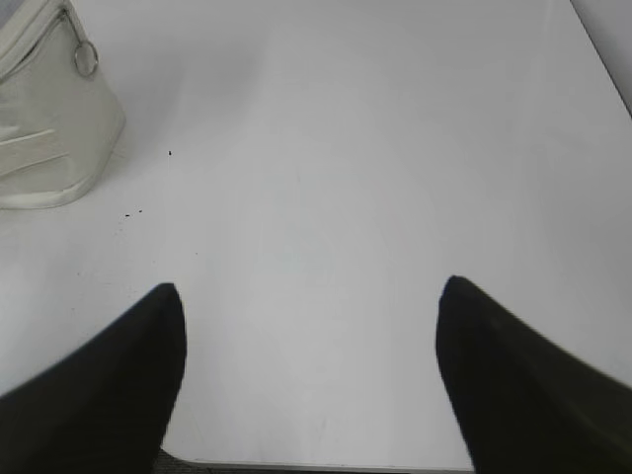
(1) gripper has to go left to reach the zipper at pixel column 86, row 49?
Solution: yes
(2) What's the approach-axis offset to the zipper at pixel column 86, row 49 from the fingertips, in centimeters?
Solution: About 31 cm.
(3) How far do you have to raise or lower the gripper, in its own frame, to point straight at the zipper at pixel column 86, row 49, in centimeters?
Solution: Up by 4 cm.
